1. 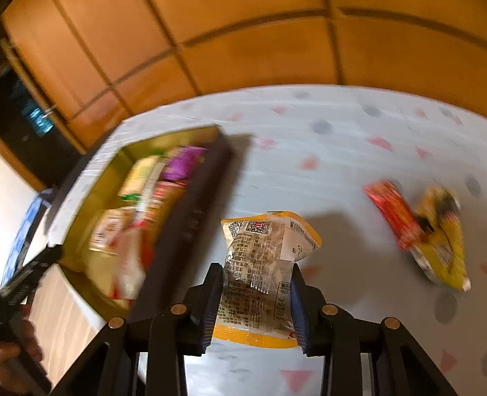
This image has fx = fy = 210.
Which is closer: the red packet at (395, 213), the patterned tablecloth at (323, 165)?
The red packet
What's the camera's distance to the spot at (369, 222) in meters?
0.185 meters
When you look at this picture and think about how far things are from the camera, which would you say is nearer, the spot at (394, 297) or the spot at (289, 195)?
The spot at (394, 297)
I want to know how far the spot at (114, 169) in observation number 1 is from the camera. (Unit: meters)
0.390 meters
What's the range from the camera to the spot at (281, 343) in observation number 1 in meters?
0.098 meters
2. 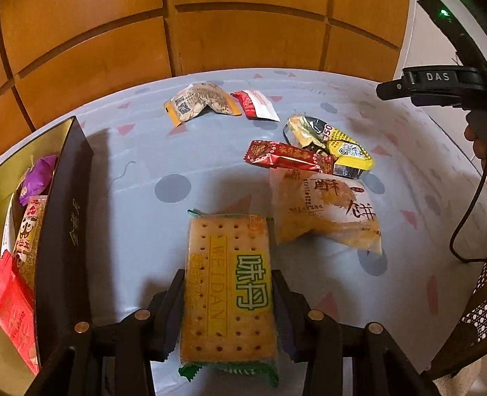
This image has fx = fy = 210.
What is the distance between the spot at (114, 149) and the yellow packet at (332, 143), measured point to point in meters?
0.236 meters
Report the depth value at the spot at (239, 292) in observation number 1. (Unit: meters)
0.105 meters
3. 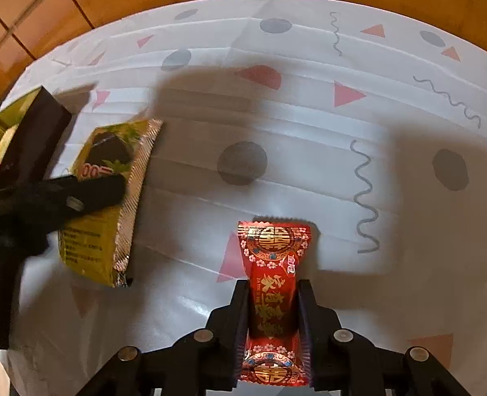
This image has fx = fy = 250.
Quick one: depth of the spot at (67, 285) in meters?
0.139 meters
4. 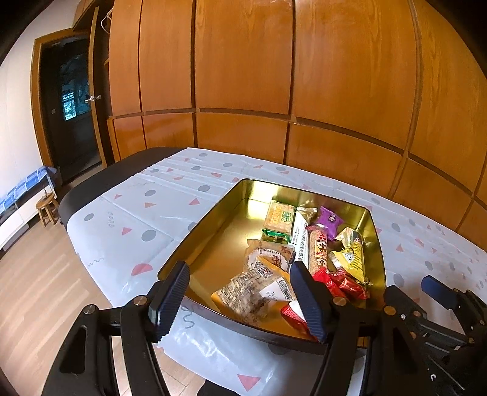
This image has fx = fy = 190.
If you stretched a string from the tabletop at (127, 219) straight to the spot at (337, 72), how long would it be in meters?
0.663 meters
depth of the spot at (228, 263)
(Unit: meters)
0.275 meters
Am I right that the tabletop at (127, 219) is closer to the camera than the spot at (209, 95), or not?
Yes
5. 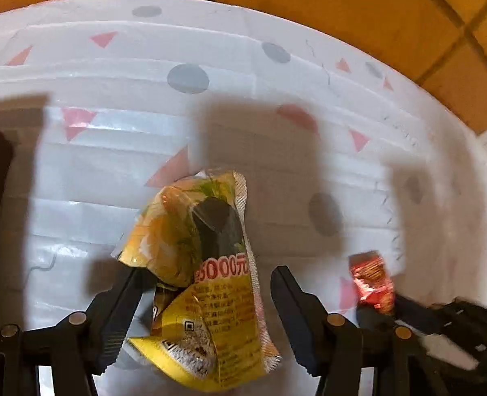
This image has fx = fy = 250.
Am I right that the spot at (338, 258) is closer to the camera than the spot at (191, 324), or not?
No
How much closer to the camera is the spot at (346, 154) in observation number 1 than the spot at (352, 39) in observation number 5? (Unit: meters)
0.052 meters
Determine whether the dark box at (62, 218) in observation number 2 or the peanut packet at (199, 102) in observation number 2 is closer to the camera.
The dark box
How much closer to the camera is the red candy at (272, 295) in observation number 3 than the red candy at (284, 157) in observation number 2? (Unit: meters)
0.080 meters
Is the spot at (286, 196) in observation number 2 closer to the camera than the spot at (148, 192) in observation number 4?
Yes
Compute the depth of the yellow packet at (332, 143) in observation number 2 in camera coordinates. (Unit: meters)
0.197 meters
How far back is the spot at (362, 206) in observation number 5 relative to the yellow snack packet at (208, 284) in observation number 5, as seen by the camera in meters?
0.087 meters
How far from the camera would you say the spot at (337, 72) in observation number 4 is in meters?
0.362 meters
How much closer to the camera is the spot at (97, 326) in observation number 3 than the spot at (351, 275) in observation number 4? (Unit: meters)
0.107 meters
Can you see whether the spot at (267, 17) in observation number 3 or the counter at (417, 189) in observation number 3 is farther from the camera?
The spot at (267, 17) in observation number 3
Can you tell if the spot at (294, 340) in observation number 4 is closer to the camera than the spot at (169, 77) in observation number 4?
Yes
